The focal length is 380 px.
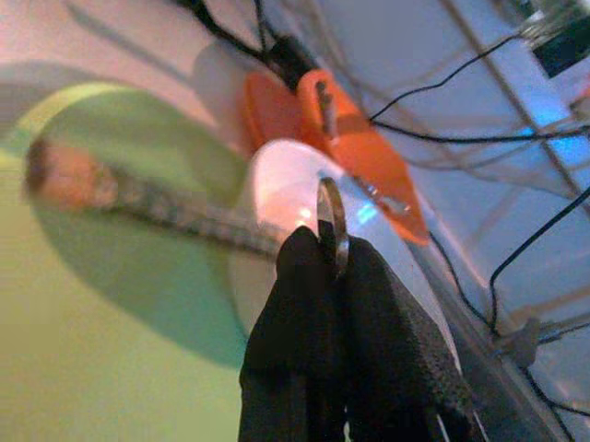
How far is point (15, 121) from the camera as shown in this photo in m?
0.171

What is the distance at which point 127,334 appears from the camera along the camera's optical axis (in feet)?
0.507

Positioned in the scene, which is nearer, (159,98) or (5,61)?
(5,61)

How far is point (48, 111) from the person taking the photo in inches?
7.15

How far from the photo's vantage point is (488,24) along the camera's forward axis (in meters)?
0.432

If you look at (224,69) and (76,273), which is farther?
(224,69)

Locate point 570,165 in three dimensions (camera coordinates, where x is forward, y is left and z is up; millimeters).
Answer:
(465, -342, 74)

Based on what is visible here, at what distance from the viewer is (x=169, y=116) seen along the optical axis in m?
0.245

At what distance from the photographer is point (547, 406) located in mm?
609

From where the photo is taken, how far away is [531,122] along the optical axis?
460 millimetres

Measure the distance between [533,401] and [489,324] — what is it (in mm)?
140

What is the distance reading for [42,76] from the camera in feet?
0.643

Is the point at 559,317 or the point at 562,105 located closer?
the point at 562,105

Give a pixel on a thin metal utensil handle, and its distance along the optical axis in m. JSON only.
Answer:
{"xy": [332, 226], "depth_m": 0.086}

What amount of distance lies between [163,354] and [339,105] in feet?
1.060

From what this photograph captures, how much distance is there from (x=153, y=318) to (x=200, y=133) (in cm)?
14.5

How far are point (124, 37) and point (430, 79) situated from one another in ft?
1.196

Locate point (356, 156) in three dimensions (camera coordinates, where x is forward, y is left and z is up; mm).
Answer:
(422, -66, 76)
